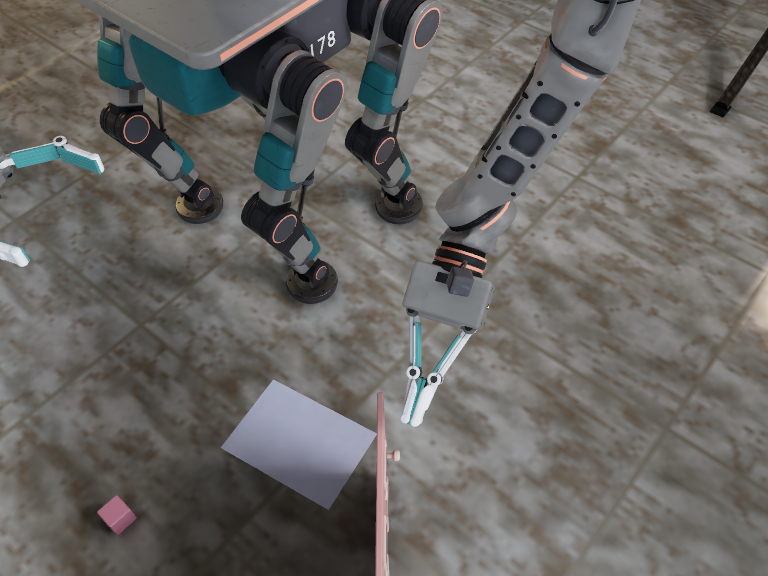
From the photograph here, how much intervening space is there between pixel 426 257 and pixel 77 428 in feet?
2.29

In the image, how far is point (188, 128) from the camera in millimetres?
1685

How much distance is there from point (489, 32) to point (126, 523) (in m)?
1.45

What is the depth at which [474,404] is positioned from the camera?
1227 millimetres

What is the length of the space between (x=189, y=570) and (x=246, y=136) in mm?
966

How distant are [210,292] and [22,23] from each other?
1.13m

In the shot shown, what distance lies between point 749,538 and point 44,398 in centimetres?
115.4

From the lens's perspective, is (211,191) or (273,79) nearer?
(273,79)

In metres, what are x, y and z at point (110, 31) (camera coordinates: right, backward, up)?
(-0.450, -1.196, 0.422)

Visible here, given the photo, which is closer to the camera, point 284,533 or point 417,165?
point 284,533

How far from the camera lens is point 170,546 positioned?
1092 mm

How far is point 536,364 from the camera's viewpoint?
1.27 metres

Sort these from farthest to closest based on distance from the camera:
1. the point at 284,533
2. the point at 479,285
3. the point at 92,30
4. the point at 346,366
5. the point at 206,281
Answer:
the point at 92,30, the point at 206,281, the point at 346,366, the point at 284,533, the point at 479,285

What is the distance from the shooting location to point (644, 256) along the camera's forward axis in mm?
1417

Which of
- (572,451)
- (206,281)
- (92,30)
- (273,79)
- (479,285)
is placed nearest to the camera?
(479,285)

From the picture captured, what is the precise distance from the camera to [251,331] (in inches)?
52.34

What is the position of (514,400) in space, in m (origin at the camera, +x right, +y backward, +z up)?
(0.220, -1.230, -0.190)

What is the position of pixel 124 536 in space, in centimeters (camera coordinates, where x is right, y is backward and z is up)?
(-39.3, -110.3, -37.7)

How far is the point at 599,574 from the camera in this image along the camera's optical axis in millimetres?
1052

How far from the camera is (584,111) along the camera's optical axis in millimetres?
1689

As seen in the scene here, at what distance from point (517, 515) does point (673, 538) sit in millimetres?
230

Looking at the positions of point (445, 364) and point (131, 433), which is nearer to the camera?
point (445, 364)

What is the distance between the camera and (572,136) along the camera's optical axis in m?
1.64
